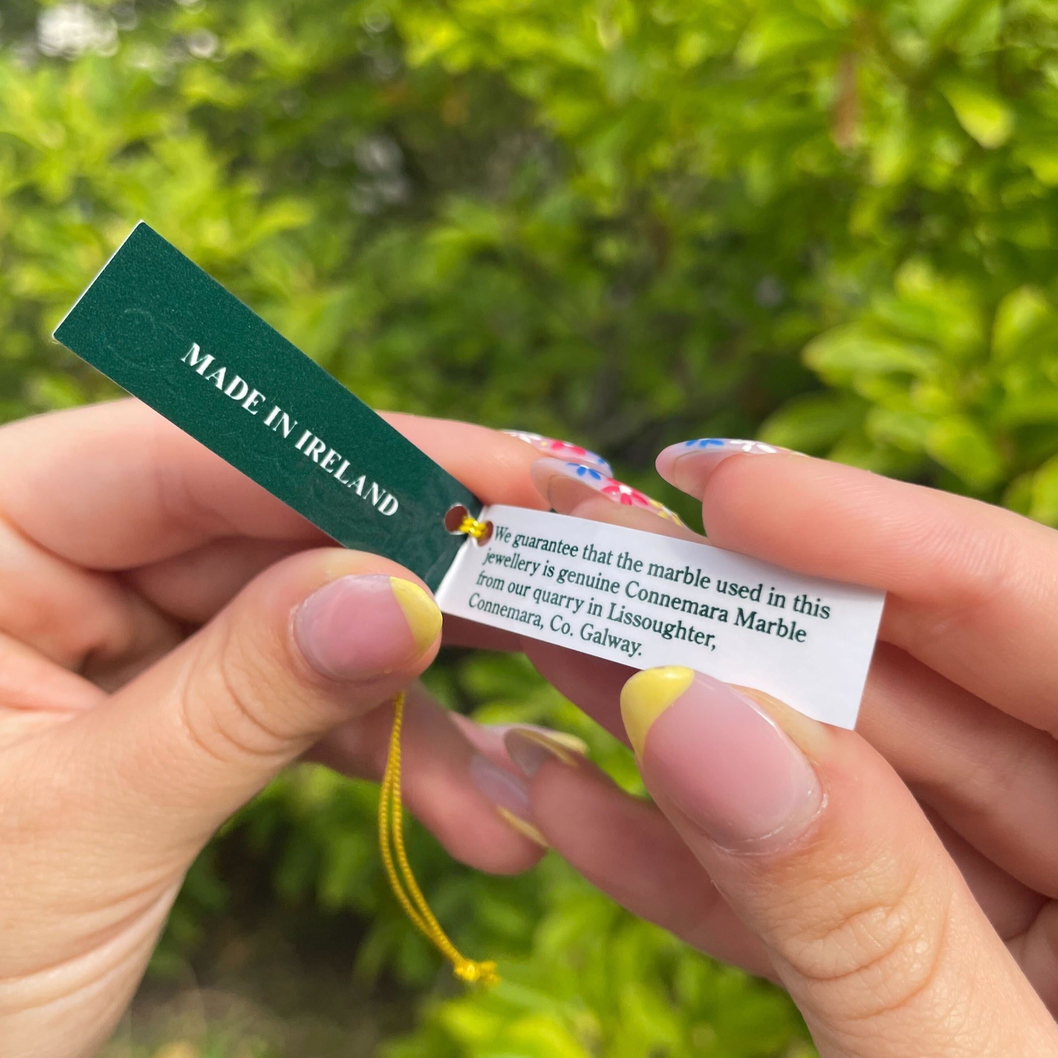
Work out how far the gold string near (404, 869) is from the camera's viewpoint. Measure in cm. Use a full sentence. The distance between the lens and the gold string near (404, 869) is 9.8 cm.
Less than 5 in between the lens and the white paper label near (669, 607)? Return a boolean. True
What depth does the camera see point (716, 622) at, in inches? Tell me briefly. The distance from the camera to point (716, 622) is 3.1 in.
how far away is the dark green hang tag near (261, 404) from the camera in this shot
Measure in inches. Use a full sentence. From where the picture was taken, the dark green hang tag near (261, 404) is about 3.2 in away.
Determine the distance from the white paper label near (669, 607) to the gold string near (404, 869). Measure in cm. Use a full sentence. The distance separating the white paper label near (669, 607) and the gold string near (404, 869) is roughly 4.3 cm.
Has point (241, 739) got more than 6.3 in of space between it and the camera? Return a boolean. False
